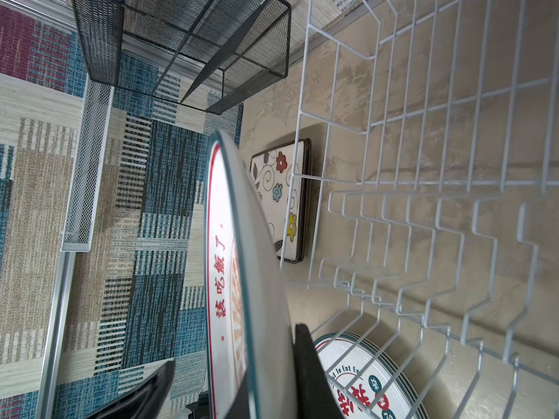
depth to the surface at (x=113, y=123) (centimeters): 63
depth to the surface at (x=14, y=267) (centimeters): 55
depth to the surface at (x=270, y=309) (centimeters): 7
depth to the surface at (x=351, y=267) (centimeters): 37
